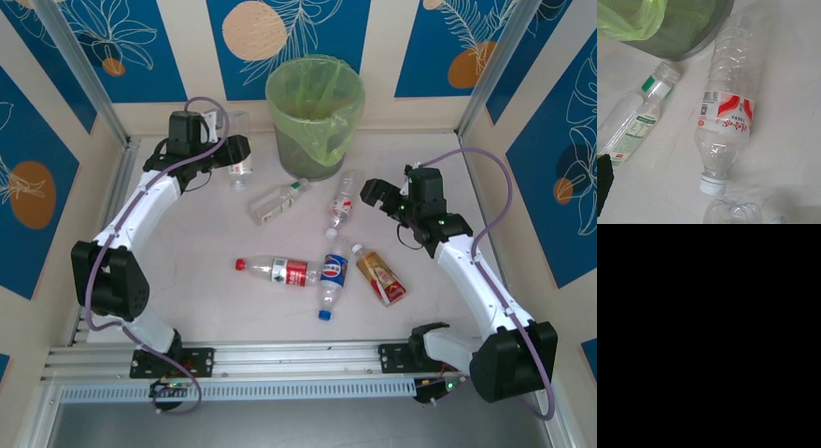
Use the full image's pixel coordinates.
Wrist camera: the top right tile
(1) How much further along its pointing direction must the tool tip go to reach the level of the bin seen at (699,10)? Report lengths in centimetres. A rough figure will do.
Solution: 27 centimetres
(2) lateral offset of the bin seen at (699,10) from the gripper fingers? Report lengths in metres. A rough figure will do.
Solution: 0.03 metres left
